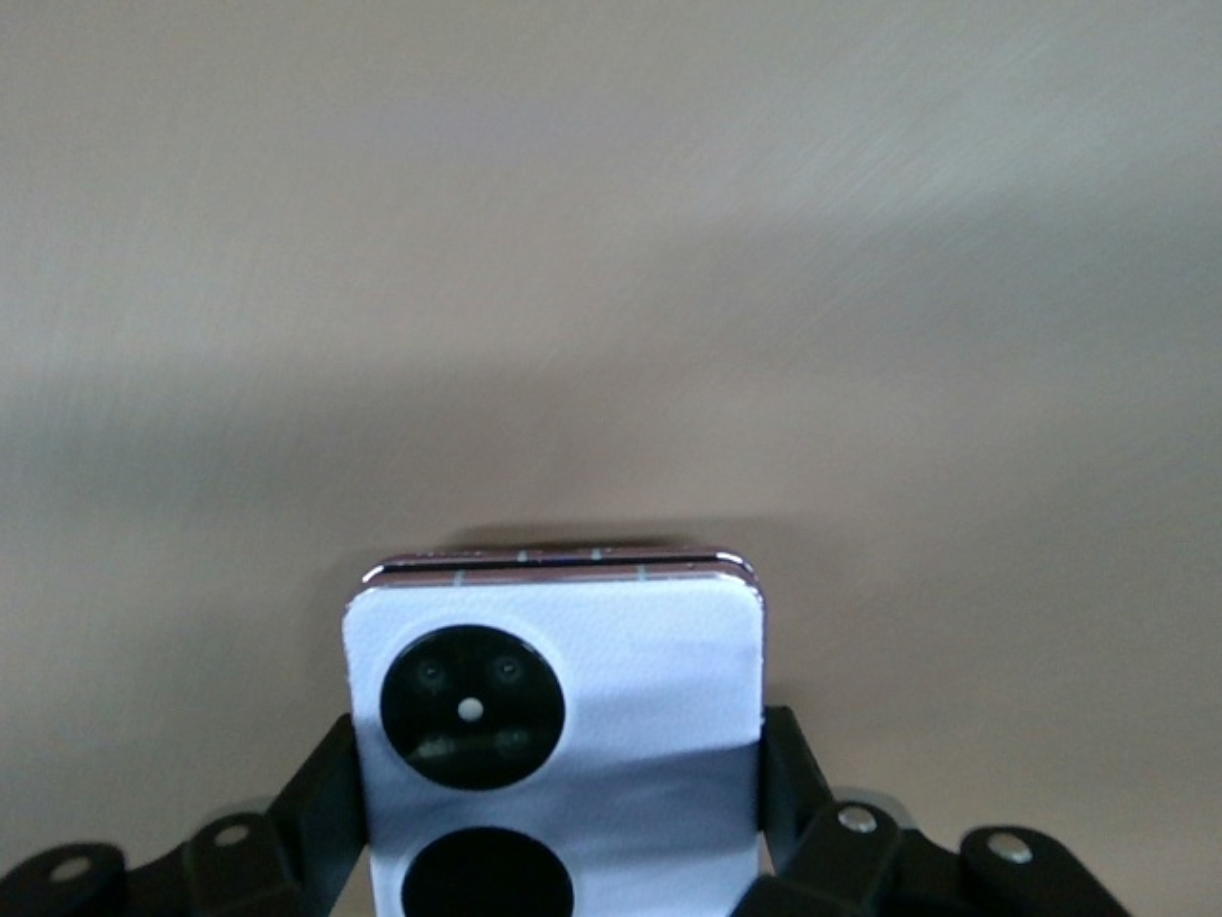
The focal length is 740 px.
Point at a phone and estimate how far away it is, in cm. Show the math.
Pixel: (558, 705)
Edges: (356, 731), (760, 731)
Size in pixels = 760 - 356 = 404 px
True size ≈ 7.2 cm
Depth = focal length · true size / size in pixels = 740 · 7.2 / 404 = 13.2 cm
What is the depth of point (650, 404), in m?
0.146
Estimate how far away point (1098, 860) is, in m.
0.169
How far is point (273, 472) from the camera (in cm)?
14.6
